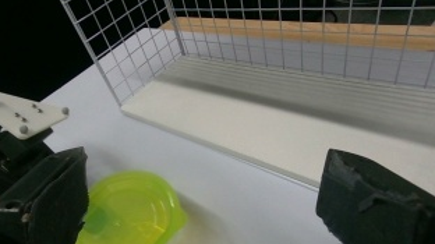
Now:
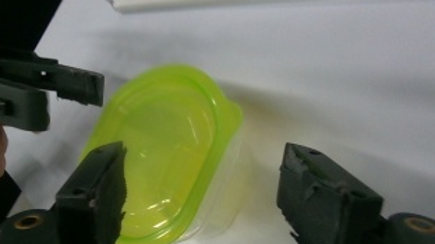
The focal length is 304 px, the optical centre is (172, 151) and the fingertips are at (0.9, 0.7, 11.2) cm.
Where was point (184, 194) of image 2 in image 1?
out of view
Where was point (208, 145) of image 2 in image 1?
[162, 230]
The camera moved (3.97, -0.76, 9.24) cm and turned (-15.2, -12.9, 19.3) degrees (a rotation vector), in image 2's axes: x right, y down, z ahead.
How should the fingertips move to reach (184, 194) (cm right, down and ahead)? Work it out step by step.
Match in image 1: out of view, so can't triangulate
Depth by eye ≈ 13.4 cm
Right of the camera = (x - centre x) × depth / focal length = (184 - 172) × 13.4 / 304 = 0.5 cm
Down from the camera = (y - centre y) × depth / focal length = (194 - 151) × 13.4 / 304 = 1.9 cm
Offset = (right, down, depth) - fingertips = (0.5, 1.9, 13.4) - (0.9, 0.7, 11.2) = (-0.4, 1.2, 2.2) cm
Would the fingertips close on that exact spot? no
